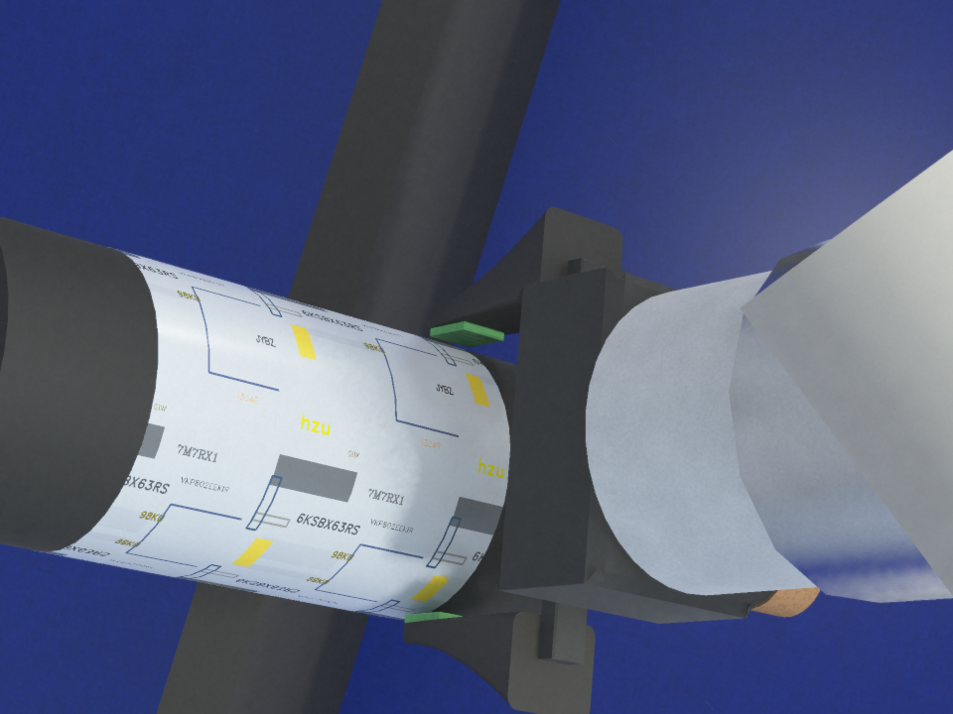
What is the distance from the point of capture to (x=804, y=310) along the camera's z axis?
18.17 inches

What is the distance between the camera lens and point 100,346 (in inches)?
21.54

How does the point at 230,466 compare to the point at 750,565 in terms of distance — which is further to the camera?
the point at 230,466

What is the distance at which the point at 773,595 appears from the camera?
0.726 meters

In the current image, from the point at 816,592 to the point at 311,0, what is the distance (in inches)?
44.56

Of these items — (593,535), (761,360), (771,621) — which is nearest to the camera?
(761,360)

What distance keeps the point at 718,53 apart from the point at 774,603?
1104mm

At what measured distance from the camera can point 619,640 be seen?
1756mm

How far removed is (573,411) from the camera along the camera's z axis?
1.866 feet

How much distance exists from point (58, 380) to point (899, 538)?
7.48 inches

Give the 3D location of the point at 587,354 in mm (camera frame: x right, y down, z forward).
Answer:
(26, -1, 569)

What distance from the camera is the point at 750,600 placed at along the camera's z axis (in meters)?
0.726

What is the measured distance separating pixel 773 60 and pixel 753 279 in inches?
50.07

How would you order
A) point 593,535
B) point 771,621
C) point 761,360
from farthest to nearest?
point 771,621 > point 593,535 > point 761,360

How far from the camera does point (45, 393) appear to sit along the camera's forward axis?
0.537 metres

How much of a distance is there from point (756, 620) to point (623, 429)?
1241mm

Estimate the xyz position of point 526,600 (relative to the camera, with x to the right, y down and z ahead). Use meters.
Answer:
(0.013, 0.065, 0.643)

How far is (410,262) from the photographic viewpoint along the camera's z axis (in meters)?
0.927

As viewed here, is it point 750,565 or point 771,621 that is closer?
point 750,565

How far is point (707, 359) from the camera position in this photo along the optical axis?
1.727 ft

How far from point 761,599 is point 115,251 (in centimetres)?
24.9

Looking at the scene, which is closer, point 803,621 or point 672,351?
point 672,351

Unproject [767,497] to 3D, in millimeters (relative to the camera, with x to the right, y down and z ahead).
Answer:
(62, 30, 508)
